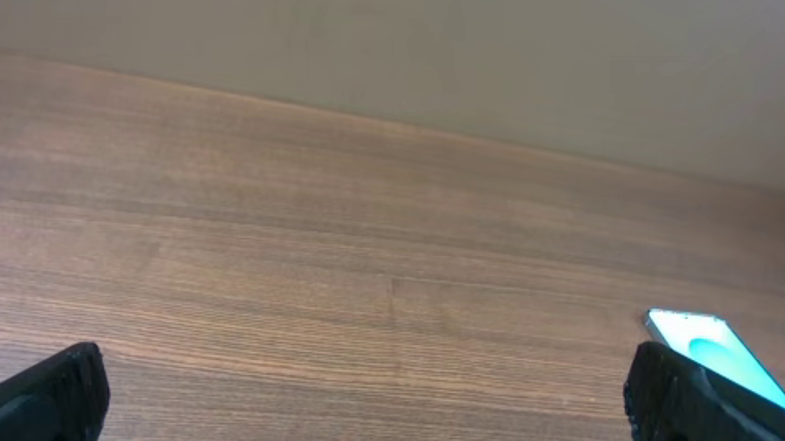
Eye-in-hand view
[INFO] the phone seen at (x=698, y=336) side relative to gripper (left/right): right
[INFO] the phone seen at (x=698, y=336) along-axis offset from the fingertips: 24 cm
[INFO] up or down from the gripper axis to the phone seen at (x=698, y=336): down
